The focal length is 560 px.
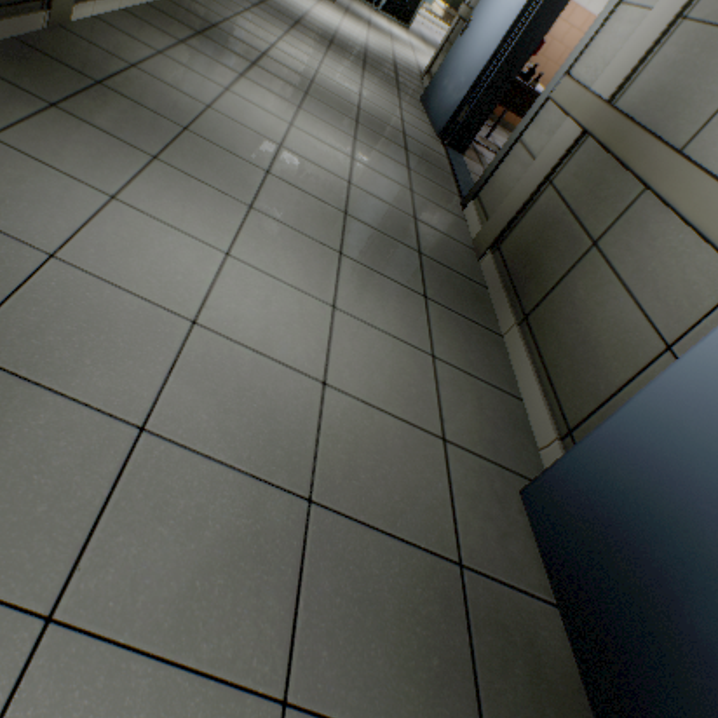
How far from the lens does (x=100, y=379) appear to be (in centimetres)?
147

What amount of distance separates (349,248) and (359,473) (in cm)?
143

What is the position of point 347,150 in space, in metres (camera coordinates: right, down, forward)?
(-0.09, -1.55, 4.01)

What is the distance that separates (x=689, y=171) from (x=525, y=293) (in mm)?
984

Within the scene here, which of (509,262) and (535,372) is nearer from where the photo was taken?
(535,372)

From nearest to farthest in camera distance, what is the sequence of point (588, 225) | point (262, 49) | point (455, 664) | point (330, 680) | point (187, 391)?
point (330, 680) → point (455, 664) → point (187, 391) → point (588, 225) → point (262, 49)

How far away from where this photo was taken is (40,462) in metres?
1.23

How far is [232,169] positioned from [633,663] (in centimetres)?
254

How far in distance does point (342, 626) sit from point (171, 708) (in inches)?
17.3

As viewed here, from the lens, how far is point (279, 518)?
4.90 feet

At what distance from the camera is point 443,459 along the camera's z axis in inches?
80.4

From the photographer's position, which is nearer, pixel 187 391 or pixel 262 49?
pixel 187 391

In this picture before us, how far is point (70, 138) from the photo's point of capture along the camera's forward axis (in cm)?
221

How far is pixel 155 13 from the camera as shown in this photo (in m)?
4.09

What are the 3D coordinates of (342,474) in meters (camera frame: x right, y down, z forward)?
(-0.06, 0.34, 1.72)

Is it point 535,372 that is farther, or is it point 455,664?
point 535,372

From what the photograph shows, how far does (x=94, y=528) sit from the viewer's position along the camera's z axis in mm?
1205

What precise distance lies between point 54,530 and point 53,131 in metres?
1.80

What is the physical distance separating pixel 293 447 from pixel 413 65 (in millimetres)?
9158

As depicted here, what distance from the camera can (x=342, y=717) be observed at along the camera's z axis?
1.24 meters

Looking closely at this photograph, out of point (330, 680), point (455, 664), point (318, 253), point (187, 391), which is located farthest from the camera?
point (318, 253)

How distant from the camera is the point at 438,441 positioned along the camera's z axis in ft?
6.89

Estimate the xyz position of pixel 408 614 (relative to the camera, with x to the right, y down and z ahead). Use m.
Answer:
(0.12, 0.65, 1.51)
